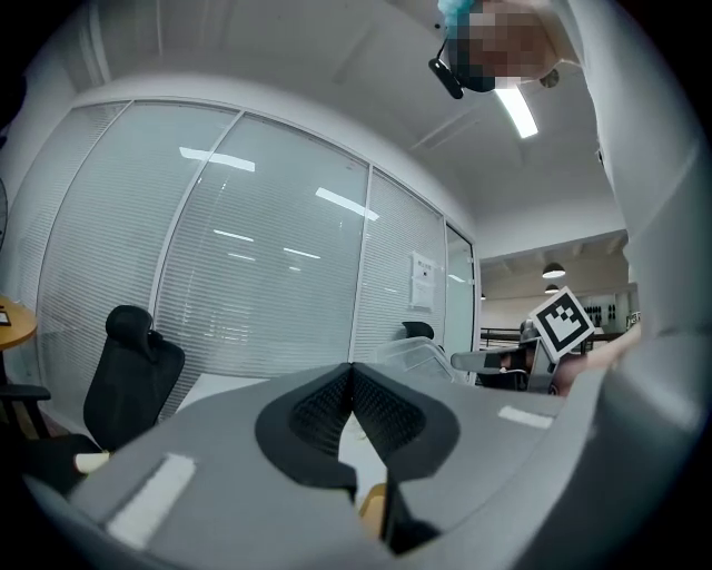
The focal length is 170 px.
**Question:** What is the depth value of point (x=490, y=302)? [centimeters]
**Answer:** 499.8 cm

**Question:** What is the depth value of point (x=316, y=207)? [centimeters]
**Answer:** 99.3 cm

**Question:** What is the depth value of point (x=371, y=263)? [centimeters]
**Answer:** 116.6 cm

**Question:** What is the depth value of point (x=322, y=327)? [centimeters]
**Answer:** 93.4 cm

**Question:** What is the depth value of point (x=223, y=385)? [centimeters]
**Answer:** 54.3 cm

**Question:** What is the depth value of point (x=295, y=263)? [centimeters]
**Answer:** 89.5 cm

